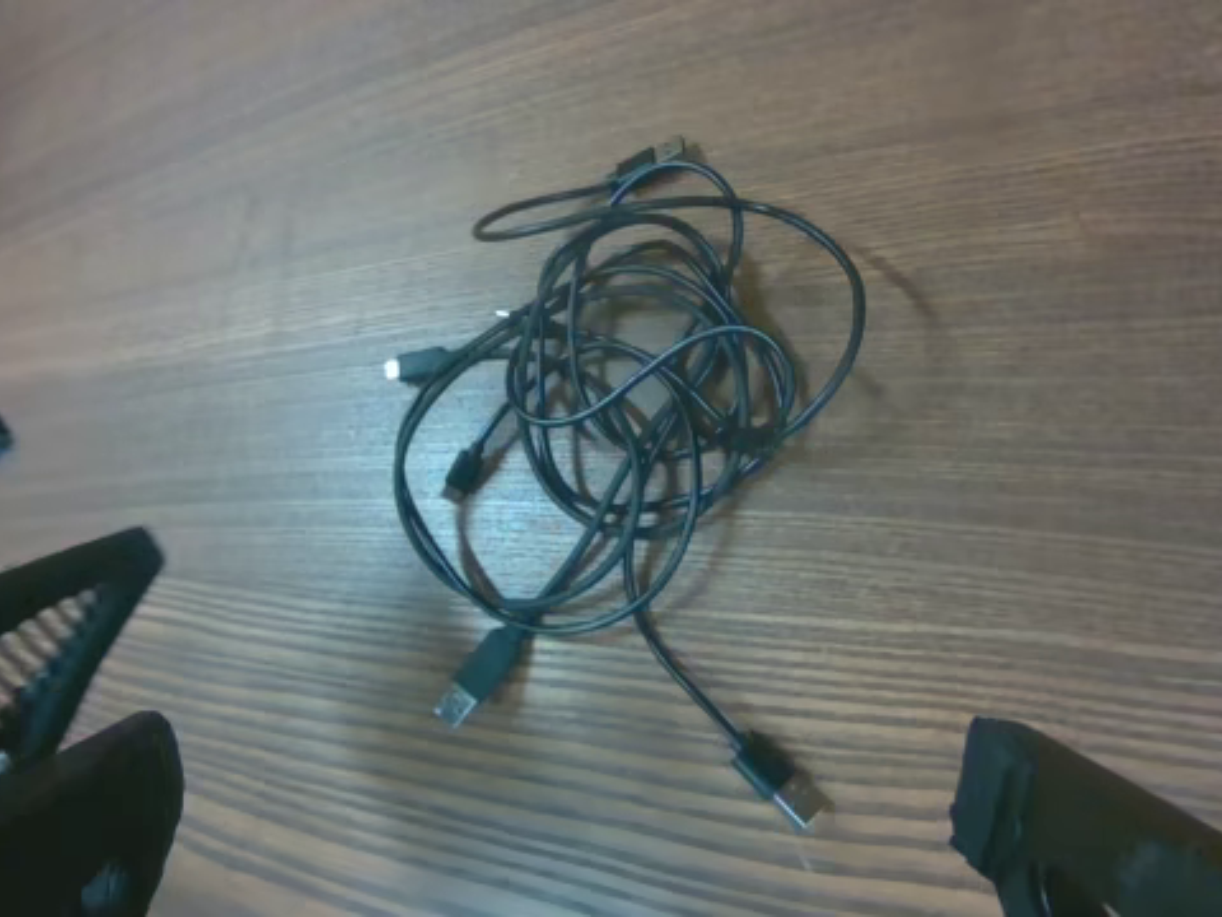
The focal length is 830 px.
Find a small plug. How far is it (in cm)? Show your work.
Position in the image: (762, 762)
Edge pixels: (744, 744), (816, 816)
Size in the image = sqrt((816 - 744)^2 + (816 - 744)^2) = 102 px
True size: about 3.0 cm
Distance from the camera = focal length * true size / size in the image = 830 * 3.0 / 102 = 24.4 cm
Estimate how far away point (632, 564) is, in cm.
30.1
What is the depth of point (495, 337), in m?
0.36
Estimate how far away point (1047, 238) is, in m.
0.26
